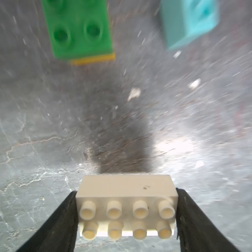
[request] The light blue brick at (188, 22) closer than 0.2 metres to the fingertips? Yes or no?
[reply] Yes.
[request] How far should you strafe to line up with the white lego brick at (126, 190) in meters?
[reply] Left by 0.001 metres.
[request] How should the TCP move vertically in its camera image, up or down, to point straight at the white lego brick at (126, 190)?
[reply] Up.
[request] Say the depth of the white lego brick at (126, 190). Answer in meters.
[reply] 0.088 metres.
